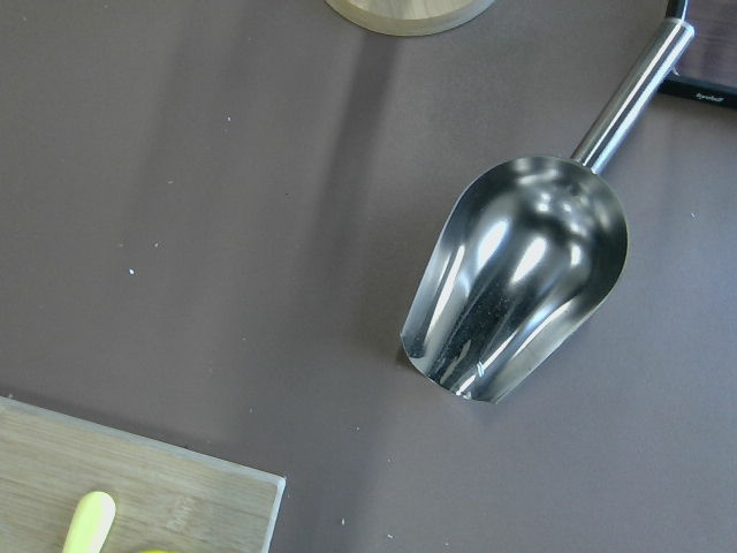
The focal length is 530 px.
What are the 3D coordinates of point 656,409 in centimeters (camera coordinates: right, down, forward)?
(16.9, 8.0, 31.4)

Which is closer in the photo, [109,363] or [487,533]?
[487,533]

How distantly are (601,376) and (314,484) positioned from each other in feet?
0.604

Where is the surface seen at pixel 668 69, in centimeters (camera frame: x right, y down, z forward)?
(16.1, -11.1, 28.6)

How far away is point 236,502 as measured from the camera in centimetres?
30.8

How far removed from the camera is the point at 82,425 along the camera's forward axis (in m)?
0.321

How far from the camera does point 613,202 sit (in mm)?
282

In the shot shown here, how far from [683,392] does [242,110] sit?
0.326 metres

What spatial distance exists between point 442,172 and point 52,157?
26.2 cm

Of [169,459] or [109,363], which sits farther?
[109,363]

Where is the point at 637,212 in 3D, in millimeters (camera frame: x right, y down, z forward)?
(165, -38, 328)

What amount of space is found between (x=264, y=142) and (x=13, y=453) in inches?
9.65

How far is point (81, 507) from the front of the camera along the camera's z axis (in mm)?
306

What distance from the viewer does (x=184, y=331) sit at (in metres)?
0.338

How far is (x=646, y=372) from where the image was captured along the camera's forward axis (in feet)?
1.039

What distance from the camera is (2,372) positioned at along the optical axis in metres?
0.342

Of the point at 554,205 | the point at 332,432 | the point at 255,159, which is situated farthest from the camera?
the point at 255,159

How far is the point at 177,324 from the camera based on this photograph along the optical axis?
0.339 m

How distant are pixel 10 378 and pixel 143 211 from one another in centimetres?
13.6

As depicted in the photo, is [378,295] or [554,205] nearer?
[554,205]

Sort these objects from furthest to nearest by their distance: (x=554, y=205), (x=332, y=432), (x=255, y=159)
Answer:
(x=255, y=159) → (x=332, y=432) → (x=554, y=205)

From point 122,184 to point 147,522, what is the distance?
21.1 centimetres

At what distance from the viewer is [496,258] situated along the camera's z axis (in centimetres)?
30.7
